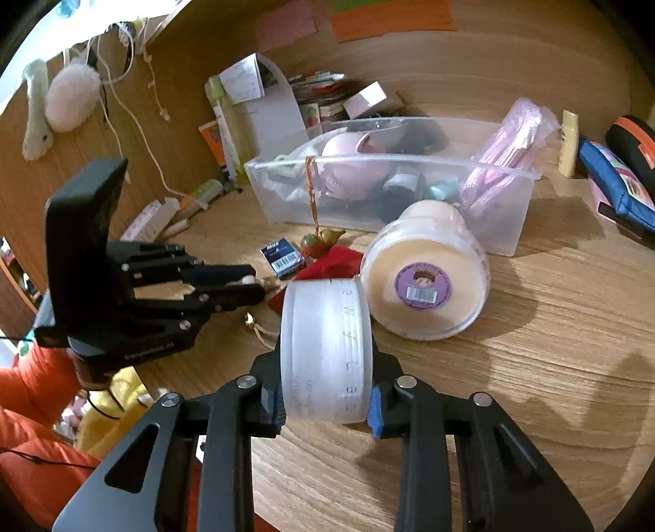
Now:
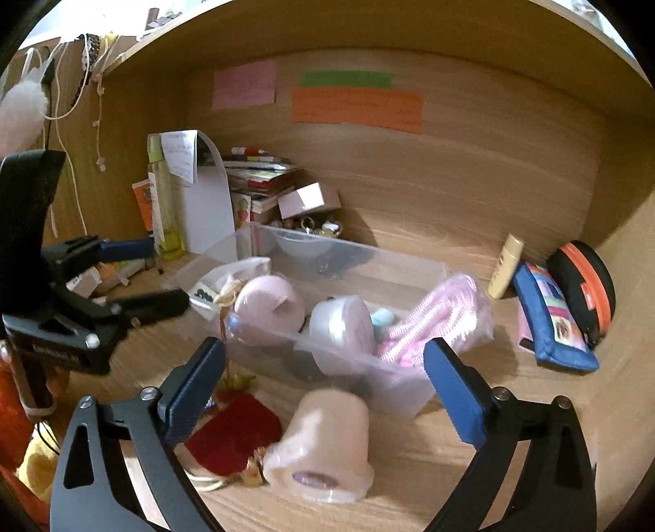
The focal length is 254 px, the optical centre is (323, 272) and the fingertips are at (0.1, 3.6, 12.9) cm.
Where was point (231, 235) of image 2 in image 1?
[303, 131]
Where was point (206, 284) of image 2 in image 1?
[287, 156]
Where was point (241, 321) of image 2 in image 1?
[327, 161]
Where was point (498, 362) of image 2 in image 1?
[583, 223]
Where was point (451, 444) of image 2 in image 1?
[559, 286]
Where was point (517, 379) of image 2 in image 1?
[605, 240]
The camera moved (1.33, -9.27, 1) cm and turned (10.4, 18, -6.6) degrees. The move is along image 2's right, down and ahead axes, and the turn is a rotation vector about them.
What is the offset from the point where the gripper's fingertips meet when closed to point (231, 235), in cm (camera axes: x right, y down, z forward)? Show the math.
Same point in image 1: (303, 131)
Lens distortion: too large to triangulate
Depth ≈ 29.5 cm
Right of the camera ≈ -11.3 cm
Down from the camera ≈ -4.5 cm
Offset = (right, down, depth) − fingertips = (-11.3, -4.5, 29.5) − (0.1, 3.6, 12.9) = (-11.4, -8.1, 16.6) cm
Would closing now pinch that exact spot? no
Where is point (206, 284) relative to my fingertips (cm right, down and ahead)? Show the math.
Same point in image 1: (287, 156)
Lens distortion: too large to triangulate
Depth ≈ 23.2 cm
Right of the camera ≈ -11.6 cm
Down from the camera ≈ 1.2 cm
Offset = (right, down, depth) − fingertips = (-11.6, 1.2, 23.2) − (0.1, 3.6, 12.9) = (-11.7, -2.4, 10.3) cm
Would closing now pinch that exact spot? no
